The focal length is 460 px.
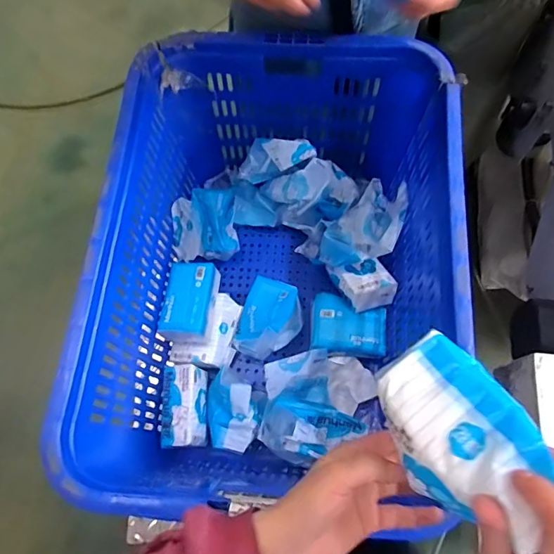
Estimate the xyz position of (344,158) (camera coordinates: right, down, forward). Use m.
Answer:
(0.137, -0.240, 0.921)

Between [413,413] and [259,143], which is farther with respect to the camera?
[259,143]

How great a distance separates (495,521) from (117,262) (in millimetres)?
518

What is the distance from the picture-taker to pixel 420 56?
0.681 meters

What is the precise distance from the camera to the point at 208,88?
30.47 inches

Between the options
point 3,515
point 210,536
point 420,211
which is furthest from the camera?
point 3,515

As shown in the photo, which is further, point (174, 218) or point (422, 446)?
point (174, 218)

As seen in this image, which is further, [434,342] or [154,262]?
[154,262]

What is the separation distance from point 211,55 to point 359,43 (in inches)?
9.09

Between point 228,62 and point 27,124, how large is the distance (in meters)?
0.937

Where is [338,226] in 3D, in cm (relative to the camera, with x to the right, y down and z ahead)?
(11.2, -9.1, 82.8)

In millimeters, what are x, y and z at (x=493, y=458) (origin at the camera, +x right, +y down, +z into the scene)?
(126, 106, 265)

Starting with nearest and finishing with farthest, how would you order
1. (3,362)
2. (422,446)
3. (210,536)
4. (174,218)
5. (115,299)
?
(422,446), (210,536), (115,299), (174,218), (3,362)

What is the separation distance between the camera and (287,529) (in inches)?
12.51

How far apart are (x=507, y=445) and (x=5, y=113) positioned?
1.541 metres

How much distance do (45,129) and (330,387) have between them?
1200 millimetres

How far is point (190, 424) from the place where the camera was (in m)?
0.736

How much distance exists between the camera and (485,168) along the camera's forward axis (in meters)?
1.247

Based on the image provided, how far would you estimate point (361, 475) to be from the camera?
1.044ft

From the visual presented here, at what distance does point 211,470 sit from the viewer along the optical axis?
2.433 ft

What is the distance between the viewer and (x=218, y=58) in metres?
0.730

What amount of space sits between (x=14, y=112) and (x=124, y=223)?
102.5 centimetres

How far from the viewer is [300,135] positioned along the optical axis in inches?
33.96
